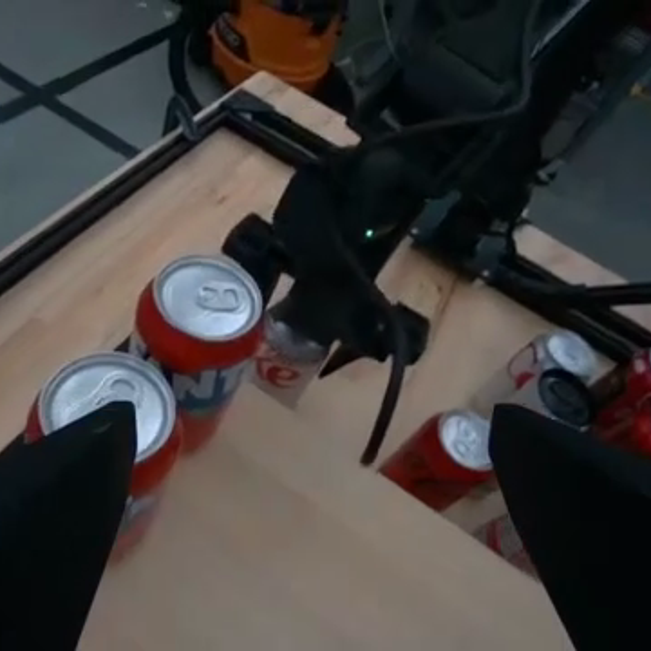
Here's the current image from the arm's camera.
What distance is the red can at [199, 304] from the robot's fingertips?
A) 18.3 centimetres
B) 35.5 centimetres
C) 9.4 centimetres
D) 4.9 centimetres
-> A
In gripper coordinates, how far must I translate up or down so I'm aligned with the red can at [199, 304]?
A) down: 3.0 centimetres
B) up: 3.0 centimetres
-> A
